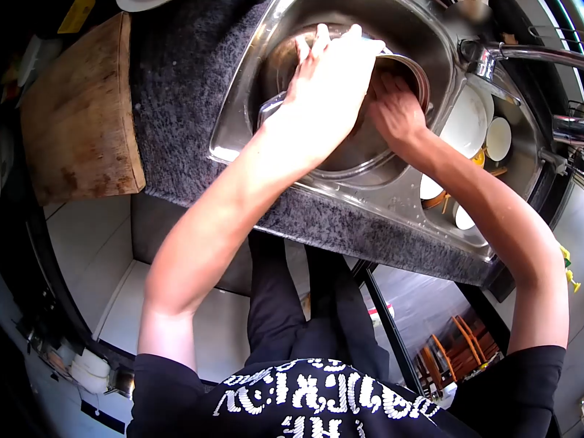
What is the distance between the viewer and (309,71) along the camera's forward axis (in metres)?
0.161

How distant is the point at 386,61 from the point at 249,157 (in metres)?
0.282

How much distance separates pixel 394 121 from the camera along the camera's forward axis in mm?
271

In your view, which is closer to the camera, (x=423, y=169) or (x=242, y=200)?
(x=242, y=200)

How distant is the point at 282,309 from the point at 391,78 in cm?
57.1

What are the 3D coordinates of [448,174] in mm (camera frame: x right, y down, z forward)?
(179, -52, 211)

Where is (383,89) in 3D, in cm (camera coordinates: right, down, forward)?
(13.6, -20.3, 28.7)

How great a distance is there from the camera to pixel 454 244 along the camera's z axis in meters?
0.438

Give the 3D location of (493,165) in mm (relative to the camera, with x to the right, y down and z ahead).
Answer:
(595, -164, 457)

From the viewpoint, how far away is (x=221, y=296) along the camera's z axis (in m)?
1.408

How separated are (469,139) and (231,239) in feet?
2.010

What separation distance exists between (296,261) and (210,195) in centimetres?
123.8

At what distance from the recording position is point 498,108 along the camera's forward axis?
34.0 cm

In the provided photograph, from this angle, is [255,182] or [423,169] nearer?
[255,182]

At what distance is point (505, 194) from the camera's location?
0.523ft

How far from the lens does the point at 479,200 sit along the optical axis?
18.1cm

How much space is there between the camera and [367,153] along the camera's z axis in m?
0.399

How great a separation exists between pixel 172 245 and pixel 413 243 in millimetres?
413

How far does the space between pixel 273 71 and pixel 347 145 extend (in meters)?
0.200

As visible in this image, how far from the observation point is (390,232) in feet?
1.254
